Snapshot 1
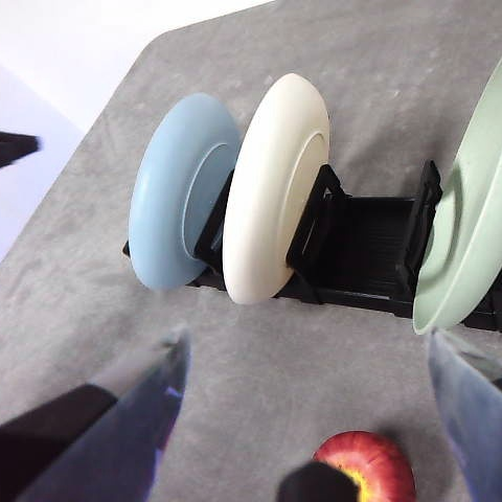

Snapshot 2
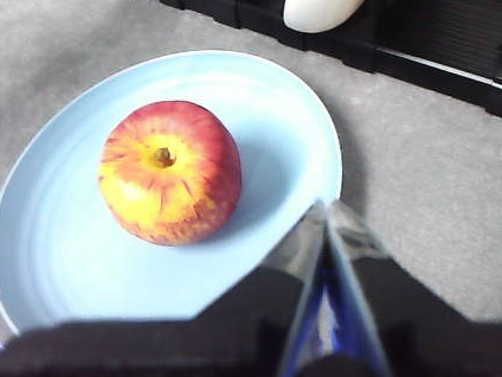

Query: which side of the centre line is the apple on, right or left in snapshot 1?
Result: Right.
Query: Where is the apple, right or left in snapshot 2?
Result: Left.
